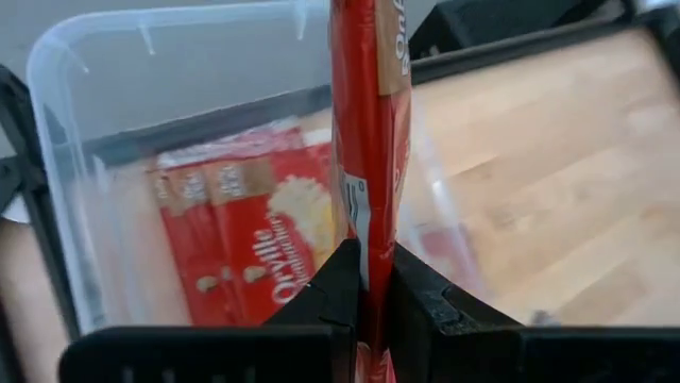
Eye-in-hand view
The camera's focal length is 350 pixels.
(1) What's the depth of point 542,321 in this frame? No need to be exact. Spell it out.
Solution: thirty-eight centimetres
(2) What's the camera depth reading for point 361,306? No need to be exact. Spell it out.
Solution: eight centimetres
(3) What's the camera's distance to point 634,146? No need to be exact. Spell it out.
Solution: fifty centimetres
(4) Which one is deeper in the image, point 210,290 or point 628,34?
Solution: point 628,34
